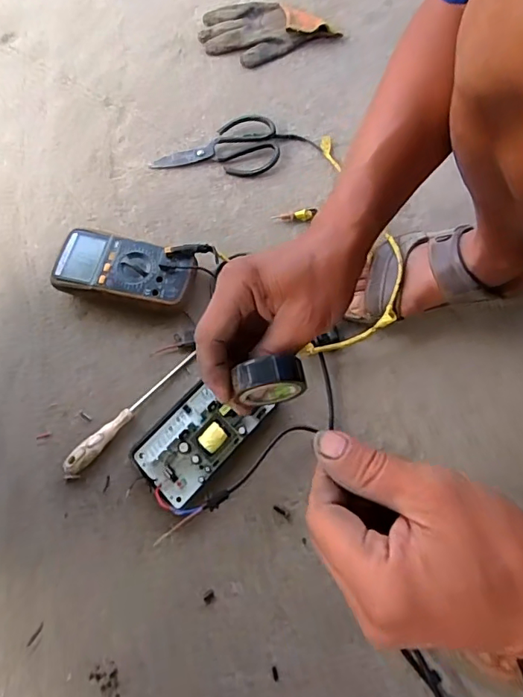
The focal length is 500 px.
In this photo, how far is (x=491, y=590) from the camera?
9.53 inches

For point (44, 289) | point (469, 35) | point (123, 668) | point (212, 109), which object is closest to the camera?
point (469, 35)

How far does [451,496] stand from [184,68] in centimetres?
83.0

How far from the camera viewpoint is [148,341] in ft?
2.199

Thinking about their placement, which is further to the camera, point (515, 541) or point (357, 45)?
point (357, 45)

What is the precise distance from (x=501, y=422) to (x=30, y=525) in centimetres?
54.7

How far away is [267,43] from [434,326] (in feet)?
1.854

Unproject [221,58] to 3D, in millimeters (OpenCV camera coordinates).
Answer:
(-71, -520, 806)

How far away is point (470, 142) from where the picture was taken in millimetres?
323

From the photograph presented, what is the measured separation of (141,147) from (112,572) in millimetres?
599

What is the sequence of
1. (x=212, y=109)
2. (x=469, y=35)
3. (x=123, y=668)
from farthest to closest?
(x=212, y=109), (x=123, y=668), (x=469, y=35)

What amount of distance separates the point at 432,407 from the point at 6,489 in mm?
509

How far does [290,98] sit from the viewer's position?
77.6cm

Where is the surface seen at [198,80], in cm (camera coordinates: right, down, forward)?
(-11.1, -47.7, 80.3)

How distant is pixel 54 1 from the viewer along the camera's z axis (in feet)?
2.952

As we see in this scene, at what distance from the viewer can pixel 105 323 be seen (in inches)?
27.00

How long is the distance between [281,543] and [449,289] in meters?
0.338

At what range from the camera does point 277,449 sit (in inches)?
24.20

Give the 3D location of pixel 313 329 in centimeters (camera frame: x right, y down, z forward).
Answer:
(3.3, -1.6, 33.4)

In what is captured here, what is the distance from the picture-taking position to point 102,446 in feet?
2.035

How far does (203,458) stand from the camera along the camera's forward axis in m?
0.604

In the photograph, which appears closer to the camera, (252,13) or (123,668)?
(123,668)

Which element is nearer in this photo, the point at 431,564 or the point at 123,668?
the point at 431,564
